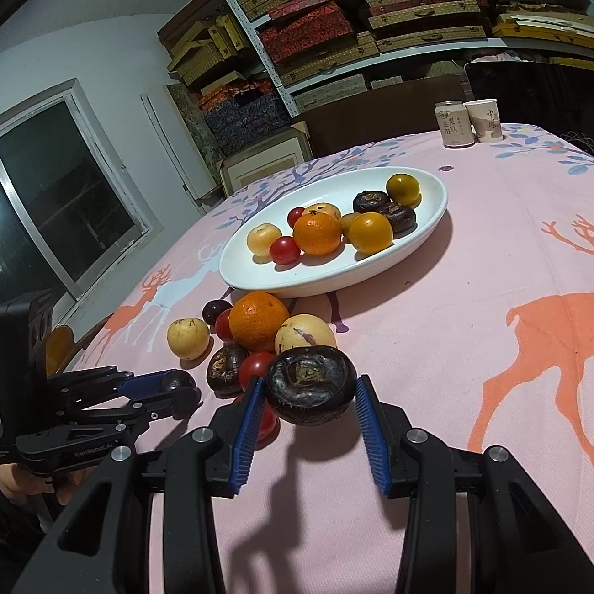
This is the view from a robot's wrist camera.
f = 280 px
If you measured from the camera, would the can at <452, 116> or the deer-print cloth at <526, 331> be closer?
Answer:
The deer-print cloth is closer.
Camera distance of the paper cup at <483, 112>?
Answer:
I'd estimate 34.3 centimetres.
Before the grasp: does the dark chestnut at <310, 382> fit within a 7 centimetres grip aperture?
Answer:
yes
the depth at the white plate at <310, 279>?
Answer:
Somewhere near 19.7 centimetres.
